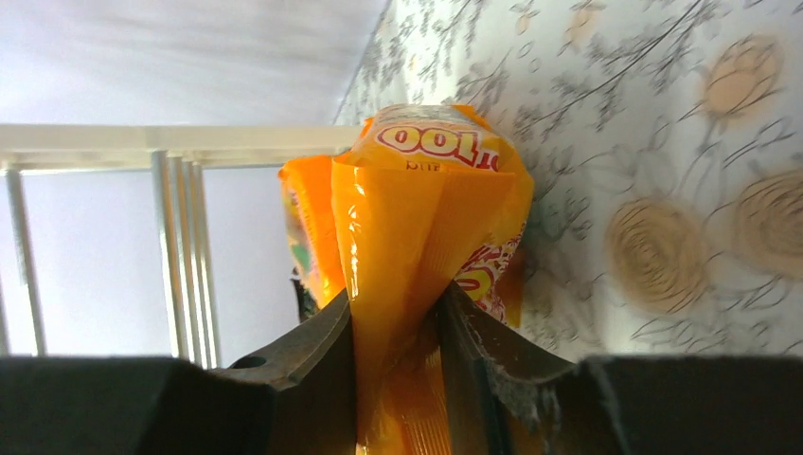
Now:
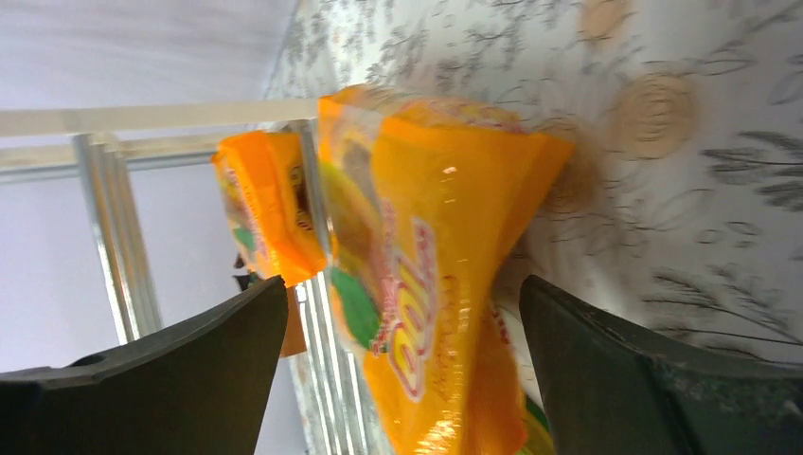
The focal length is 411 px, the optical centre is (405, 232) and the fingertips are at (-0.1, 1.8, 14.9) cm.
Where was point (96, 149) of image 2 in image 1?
[172, 161]
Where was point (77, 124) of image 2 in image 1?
[157, 140]
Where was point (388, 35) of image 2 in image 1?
[466, 70]
